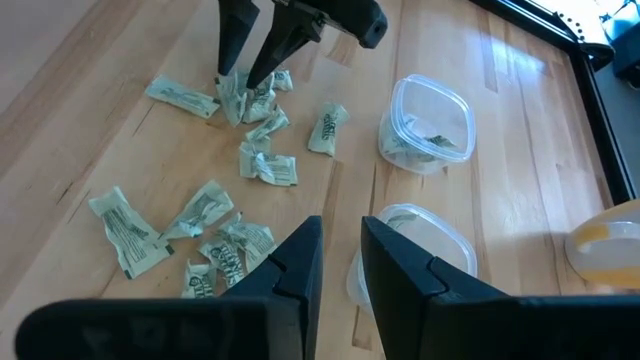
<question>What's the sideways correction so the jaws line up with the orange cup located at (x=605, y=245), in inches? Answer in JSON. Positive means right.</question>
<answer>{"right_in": 10.5}</answer>
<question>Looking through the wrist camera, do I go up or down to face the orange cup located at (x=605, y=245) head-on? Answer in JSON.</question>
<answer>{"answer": "down"}</answer>
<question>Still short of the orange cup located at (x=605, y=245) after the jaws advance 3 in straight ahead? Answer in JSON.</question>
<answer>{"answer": true}</answer>
